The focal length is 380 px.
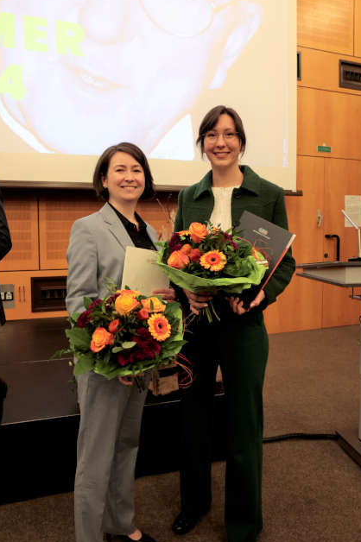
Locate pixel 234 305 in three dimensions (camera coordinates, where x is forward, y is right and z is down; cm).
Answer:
(127, 18, 11)

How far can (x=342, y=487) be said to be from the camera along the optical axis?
186 centimetres

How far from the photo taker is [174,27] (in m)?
3.46

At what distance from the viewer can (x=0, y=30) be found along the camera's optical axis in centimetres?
304

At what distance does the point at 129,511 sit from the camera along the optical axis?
1.45 meters

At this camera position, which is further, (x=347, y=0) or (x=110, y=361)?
(x=347, y=0)

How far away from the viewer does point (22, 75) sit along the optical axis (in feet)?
10.3

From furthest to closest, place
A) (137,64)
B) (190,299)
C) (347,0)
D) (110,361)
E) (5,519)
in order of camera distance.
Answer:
(347,0) → (137,64) → (5,519) → (190,299) → (110,361)

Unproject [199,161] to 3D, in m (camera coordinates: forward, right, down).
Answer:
(3.77, 0.18, -1.08)

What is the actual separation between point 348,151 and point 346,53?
115 centimetres

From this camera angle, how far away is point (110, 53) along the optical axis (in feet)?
10.9

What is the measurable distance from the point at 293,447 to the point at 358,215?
137 inches

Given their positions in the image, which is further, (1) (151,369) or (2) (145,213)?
(2) (145,213)

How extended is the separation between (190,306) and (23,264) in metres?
2.79

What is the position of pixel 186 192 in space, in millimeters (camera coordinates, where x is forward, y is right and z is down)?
(1560, 23, -324)

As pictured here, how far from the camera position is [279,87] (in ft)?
13.0

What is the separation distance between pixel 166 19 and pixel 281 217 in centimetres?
294

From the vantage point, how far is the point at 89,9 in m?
3.22

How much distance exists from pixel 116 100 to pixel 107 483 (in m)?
3.09

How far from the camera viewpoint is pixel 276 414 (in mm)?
2598

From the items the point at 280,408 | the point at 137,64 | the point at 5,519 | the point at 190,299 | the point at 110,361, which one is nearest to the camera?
the point at 110,361

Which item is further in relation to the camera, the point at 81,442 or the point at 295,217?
the point at 295,217

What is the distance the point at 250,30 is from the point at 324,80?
1.22 m
